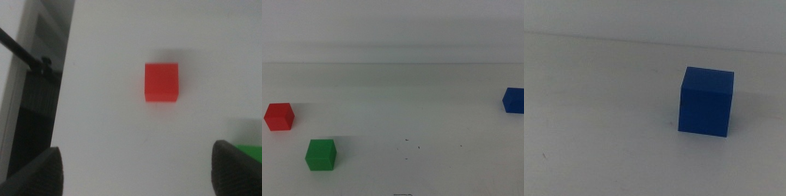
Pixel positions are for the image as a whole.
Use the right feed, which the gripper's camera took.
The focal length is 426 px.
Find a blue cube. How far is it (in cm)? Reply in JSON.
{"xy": [707, 101], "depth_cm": 42.1}
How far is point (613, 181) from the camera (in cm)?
36.7
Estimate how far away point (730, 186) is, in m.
0.370
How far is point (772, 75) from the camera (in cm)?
57.9
